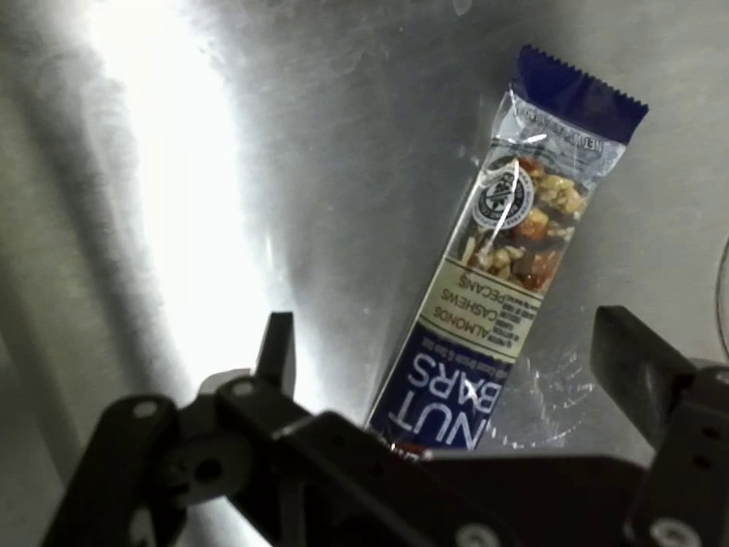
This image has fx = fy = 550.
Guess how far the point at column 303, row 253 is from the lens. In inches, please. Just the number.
7.3
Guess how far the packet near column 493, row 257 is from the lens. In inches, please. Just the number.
6.8
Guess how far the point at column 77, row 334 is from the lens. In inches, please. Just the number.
7.3
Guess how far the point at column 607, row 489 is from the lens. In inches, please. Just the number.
3.5
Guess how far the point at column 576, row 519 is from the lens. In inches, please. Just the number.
3.3
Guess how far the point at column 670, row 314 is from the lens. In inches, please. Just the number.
7.9
